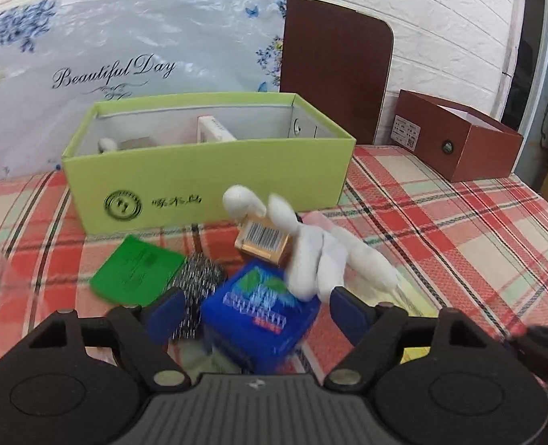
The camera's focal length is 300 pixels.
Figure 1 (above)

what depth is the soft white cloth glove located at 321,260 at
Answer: 174 millimetres.
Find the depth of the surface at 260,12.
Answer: 338 millimetres.
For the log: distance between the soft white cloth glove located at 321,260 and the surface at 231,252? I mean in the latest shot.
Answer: 117 millimetres.
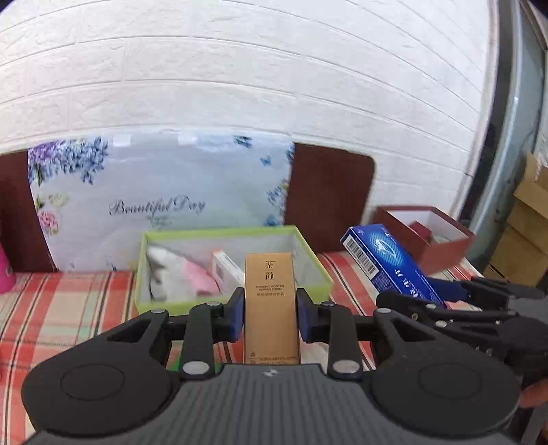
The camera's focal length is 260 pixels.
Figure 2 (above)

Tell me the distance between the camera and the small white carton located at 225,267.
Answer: 397 millimetres.
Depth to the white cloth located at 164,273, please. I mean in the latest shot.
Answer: 398 millimetres.
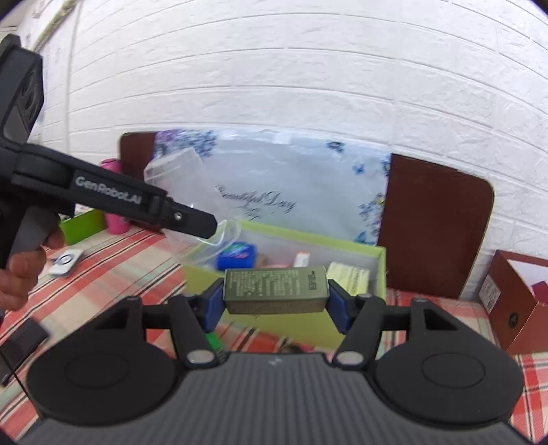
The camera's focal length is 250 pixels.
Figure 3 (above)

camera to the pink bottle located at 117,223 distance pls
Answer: 578 millimetres.
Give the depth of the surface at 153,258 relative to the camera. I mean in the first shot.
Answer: 223 millimetres.
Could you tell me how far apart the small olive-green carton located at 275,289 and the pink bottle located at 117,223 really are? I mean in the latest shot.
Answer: 610 millimetres.
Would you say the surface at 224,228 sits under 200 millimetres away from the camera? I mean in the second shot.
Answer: No.
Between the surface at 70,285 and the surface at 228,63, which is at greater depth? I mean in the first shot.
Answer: The surface at 228,63.
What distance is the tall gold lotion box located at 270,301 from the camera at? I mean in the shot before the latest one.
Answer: 136 millimetres.
